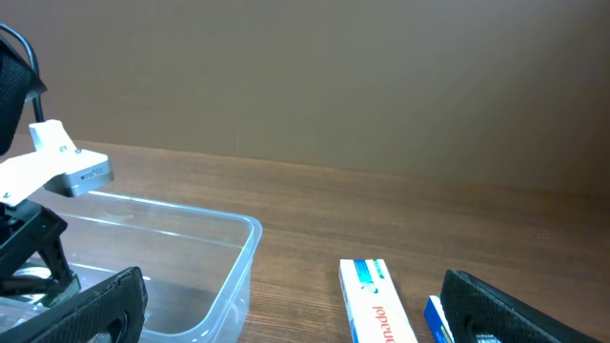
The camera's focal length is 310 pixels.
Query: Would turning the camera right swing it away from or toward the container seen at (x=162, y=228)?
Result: away from
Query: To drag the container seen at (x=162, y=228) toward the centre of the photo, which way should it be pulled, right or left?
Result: right
